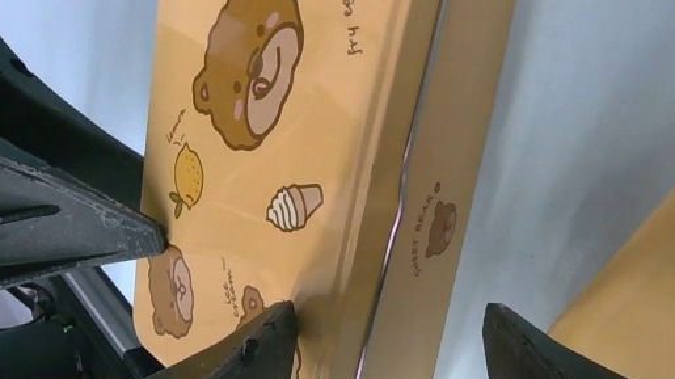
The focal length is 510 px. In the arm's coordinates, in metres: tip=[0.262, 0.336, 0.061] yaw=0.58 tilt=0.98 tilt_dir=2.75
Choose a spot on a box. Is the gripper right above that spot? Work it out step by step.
Box: at (325, 79)
Spot straight below the gripper: (389, 312)
Gap right in the picture ≈ -0.009 m
Gap up in the picture ≈ 0.065 m
Picture right, in the arm's axes = (cos(yaw), sin(yaw)) = (cos(0.58), sin(0.58)) = (0.836, 0.548)
Picture up, in the arm's axes = (-sin(yaw), cos(yaw)) = (-0.548, 0.836)
Move = gap right * picture right + gap up * picture up = -0.009 * (0.836, 0.548) + 0.065 * (-0.548, 0.836) = (-0.043, 0.049) m
Goal = tip + move = (0.262, 0.336) + (-0.043, 0.049) = (0.219, 0.385) m
Distance to move = sqrt((-0.043)^2 + 0.049^2) = 0.065 m
Lined up (within 0.02 m)? 0.065 >= 0.02, so no
